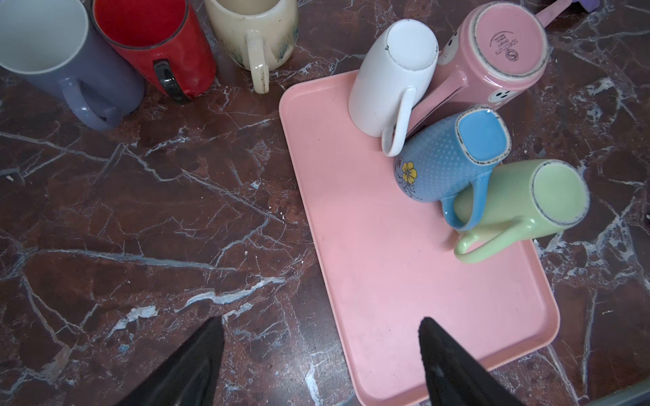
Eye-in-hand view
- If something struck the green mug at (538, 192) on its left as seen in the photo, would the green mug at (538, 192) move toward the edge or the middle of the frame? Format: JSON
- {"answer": "the edge"}
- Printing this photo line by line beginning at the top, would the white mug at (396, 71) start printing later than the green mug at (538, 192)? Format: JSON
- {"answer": "no"}
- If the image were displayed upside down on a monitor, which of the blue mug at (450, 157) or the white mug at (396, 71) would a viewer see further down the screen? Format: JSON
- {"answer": "the white mug"}
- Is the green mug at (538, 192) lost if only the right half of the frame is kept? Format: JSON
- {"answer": "no"}
